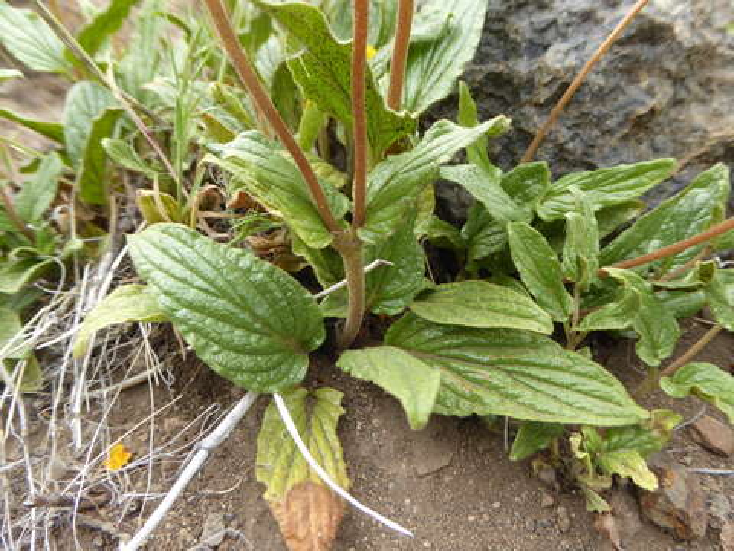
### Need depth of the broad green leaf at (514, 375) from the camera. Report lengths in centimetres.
19.0 cm

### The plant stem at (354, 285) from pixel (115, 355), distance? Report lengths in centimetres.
9.4 cm

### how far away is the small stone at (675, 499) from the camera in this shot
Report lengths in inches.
7.6 in

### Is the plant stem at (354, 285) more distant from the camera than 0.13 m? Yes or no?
Yes

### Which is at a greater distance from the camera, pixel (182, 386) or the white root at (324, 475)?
Pixel (182, 386)

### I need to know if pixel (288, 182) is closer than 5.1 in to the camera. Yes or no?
No

